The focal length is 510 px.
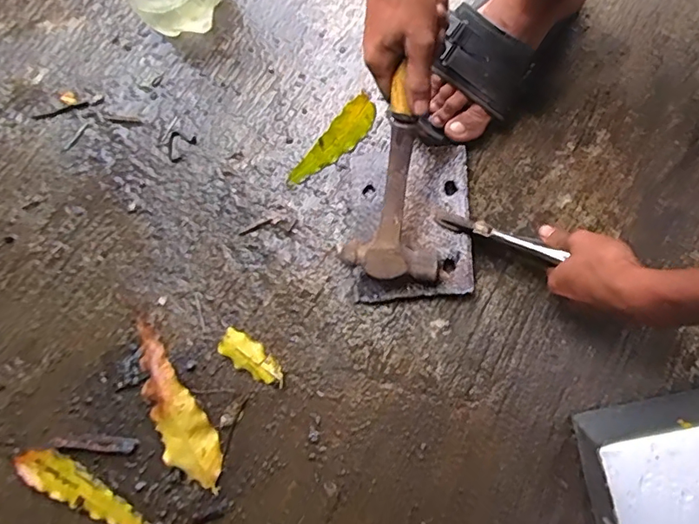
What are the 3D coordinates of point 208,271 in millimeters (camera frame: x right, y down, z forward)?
(-142, 6, 575)

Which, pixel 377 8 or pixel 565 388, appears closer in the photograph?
pixel 377 8

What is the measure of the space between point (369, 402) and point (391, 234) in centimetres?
16.9

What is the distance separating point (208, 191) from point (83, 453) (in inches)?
11.15

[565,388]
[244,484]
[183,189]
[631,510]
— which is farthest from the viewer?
[183,189]

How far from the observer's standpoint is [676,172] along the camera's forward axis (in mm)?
489

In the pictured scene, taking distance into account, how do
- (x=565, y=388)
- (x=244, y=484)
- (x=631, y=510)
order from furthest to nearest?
(x=244, y=484) → (x=565, y=388) → (x=631, y=510)

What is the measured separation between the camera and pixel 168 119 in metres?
0.610

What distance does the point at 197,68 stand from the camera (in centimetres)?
61.0

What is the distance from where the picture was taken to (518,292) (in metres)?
0.508

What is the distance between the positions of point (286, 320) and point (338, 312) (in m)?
0.054

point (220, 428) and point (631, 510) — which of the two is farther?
point (220, 428)

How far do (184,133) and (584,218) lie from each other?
1.476 feet

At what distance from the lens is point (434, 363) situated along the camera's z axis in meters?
0.512

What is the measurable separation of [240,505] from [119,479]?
122 mm

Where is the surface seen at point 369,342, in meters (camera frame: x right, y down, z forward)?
(0.023, 0.078, 0.528)

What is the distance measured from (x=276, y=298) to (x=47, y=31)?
1.396 feet

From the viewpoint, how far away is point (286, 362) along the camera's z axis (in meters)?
0.544

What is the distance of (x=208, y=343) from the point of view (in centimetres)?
56.2

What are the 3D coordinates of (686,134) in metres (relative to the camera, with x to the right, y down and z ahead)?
(0.361, -0.136, 0.488)

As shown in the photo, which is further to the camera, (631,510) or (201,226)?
(201,226)

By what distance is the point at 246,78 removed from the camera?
59.6 cm

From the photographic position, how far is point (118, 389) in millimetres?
576
